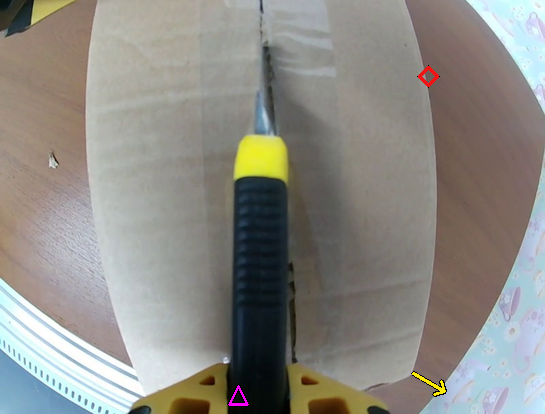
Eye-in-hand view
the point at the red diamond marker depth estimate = 0.25 metres.
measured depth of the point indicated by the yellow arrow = 0.39 metres.
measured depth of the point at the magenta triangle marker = 0.06 metres.
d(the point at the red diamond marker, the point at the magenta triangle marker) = 0.35 metres.
